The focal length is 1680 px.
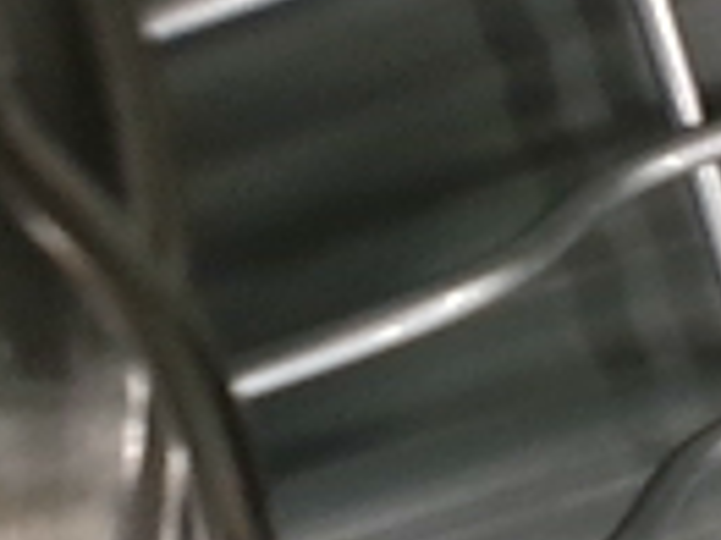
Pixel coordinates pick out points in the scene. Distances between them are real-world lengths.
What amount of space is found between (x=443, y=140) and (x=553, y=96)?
14 mm

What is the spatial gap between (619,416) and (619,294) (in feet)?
0.048

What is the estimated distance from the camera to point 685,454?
172 millimetres

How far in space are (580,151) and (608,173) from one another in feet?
0.076

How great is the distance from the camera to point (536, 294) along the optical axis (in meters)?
0.194

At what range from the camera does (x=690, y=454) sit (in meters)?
0.172

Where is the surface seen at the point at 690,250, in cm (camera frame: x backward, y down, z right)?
(-19.3, -0.2, 3.8)

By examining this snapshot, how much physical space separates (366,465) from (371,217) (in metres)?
0.030

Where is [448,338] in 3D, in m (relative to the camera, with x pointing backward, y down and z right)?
(-0.196, 0.008, 0.010)

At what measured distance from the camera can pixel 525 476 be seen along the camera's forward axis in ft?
0.653

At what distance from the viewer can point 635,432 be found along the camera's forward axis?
0.198 meters

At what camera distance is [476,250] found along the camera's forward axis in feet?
0.635

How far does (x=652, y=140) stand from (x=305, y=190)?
1.58 inches

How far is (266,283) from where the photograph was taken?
0.641 ft

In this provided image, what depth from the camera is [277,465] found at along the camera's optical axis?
0.656ft

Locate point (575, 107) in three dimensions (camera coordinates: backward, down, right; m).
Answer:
(-0.190, -0.019, 0.024)

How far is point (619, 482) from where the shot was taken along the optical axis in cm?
19.9
